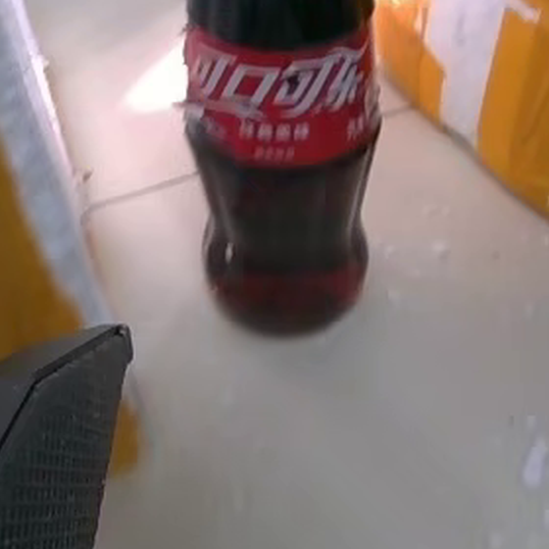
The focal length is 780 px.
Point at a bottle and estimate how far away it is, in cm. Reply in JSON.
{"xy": [283, 118], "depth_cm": 20.7}
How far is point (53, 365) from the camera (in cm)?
8.3
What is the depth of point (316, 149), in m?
0.214
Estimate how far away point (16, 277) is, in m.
0.166
